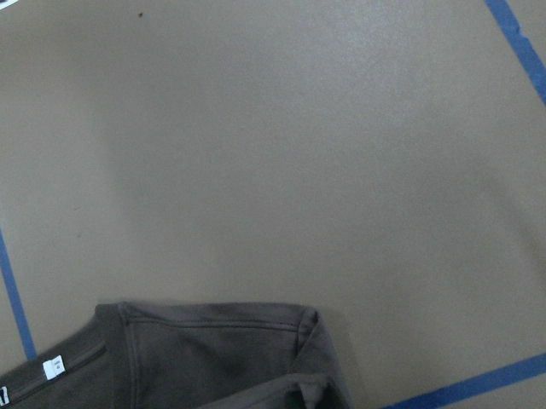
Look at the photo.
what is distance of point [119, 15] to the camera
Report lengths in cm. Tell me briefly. Around 31.0 cm.
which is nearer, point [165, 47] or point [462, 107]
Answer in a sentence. The nearer one is point [462, 107].
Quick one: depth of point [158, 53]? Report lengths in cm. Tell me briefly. Looks like 29.8 cm.
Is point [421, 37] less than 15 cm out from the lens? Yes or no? no
